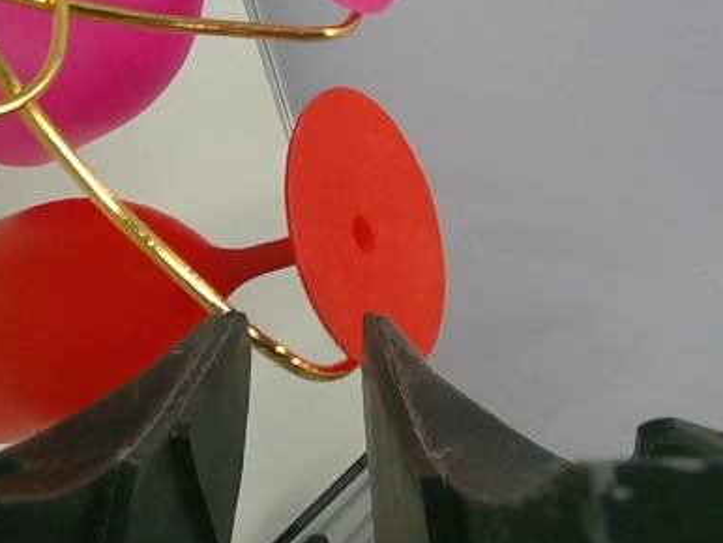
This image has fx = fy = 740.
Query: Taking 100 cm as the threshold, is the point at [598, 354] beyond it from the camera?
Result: no
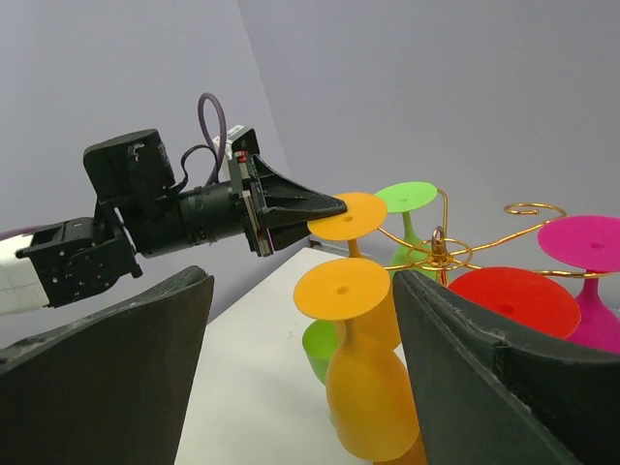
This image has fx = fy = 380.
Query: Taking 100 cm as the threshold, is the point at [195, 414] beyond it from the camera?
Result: no
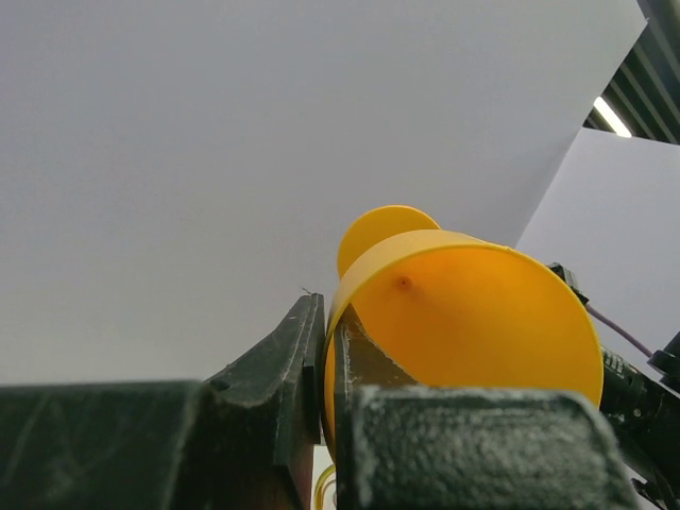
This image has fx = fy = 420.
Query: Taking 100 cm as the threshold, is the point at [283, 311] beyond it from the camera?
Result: no
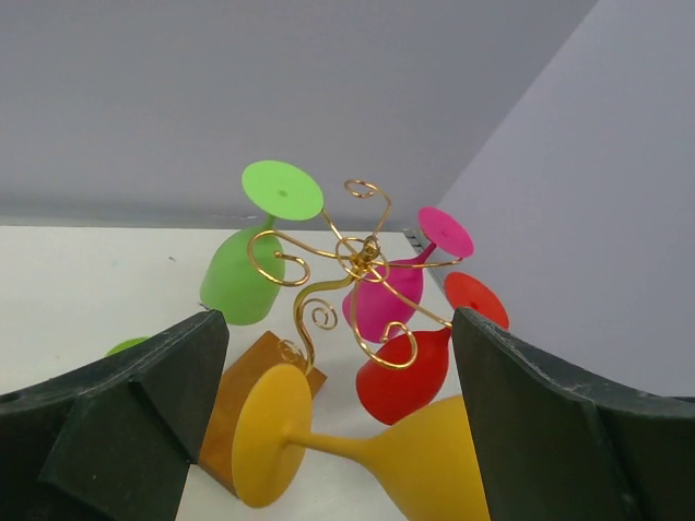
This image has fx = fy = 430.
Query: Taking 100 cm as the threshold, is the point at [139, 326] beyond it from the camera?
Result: no
